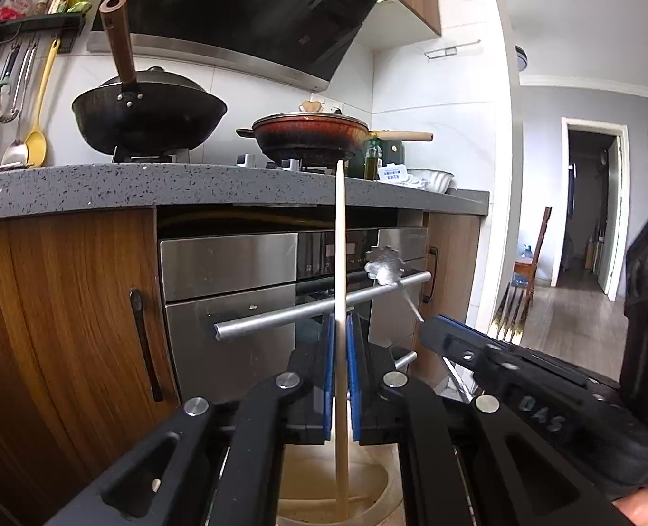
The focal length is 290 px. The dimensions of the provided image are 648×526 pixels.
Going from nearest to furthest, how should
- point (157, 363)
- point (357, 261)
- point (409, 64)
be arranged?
point (157, 363), point (357, 261), point (409, 64)

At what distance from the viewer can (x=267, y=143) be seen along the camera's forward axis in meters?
0.710

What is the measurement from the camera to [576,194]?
3152 mm

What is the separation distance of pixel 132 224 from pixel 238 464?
303mm

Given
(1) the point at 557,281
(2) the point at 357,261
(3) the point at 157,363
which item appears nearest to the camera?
(3) the point at 157,363

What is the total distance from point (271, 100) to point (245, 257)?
31.53 inches

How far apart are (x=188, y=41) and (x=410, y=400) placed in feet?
3.221

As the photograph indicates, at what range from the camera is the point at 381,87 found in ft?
3.978

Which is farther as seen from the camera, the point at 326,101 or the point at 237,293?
the point at 326,101

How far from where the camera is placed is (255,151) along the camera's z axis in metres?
0.940

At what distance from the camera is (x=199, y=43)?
0.638 metres

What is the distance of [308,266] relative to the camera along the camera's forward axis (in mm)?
456

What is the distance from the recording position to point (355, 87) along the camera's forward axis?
1.172 meters

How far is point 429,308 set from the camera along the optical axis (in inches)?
30.39

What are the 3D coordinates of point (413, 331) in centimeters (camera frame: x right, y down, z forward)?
(23.8, 18.4, 74.4)

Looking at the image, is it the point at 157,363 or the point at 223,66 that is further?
the point at 223,66

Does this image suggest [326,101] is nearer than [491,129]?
No

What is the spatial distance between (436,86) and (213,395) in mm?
1290

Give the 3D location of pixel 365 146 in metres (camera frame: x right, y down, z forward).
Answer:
(0.152, -0.432, 1.017)

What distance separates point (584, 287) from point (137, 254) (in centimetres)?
428.6

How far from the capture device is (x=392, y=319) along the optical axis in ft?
2.152

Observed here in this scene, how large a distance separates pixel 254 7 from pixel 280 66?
248 millimetres

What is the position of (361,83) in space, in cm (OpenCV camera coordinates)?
(17.1, -84.9, 119.3)
